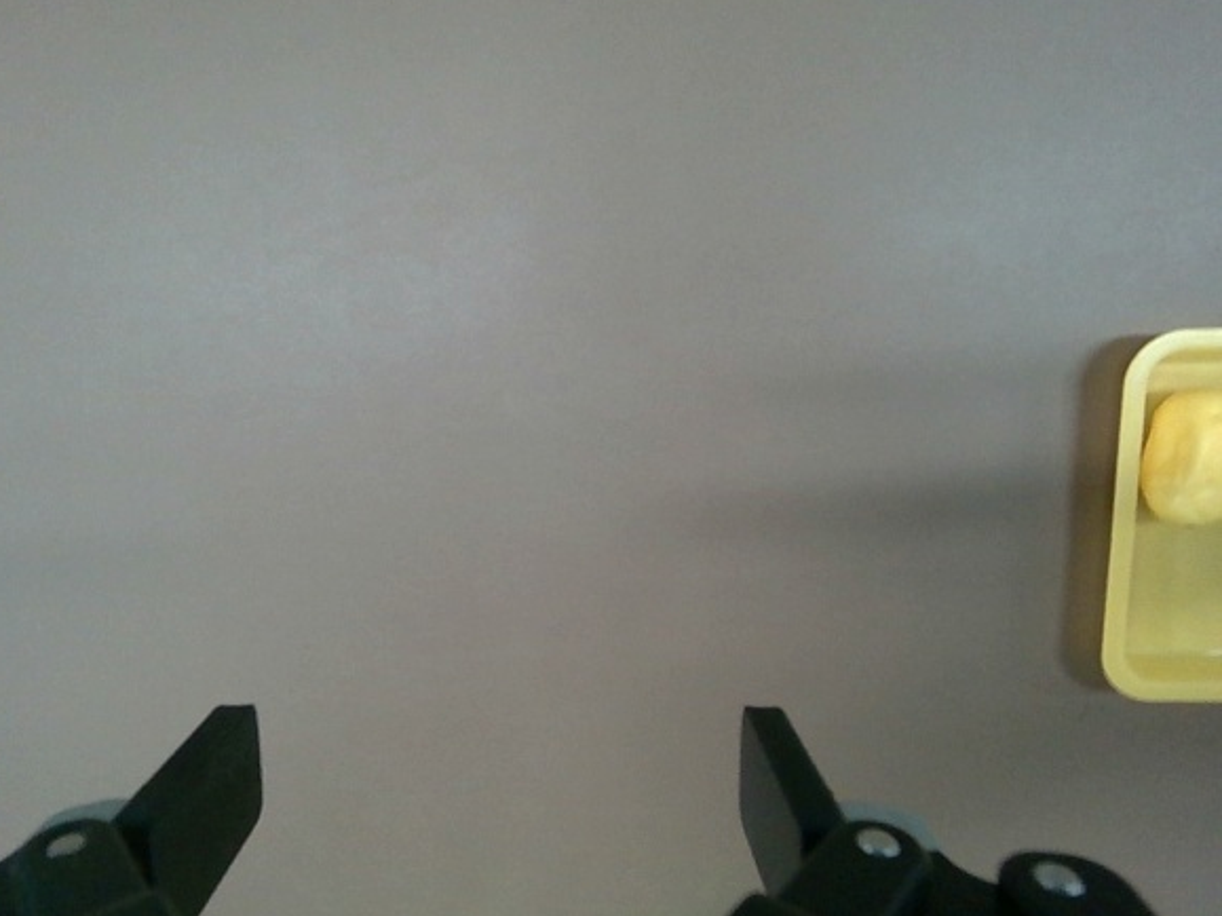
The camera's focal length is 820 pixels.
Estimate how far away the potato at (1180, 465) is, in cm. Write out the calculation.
Real span ~ 9.0 cm
Endpoints: (1180, 391), (1180, 524)
Apparent span = 524 - 391 = 133 px
Distance = focal length * real span / apparent span = 820 * 9.0 / 133 = 55.5 cm
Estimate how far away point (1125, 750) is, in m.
0.599
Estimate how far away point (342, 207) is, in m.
0.598
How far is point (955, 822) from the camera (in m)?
0.619
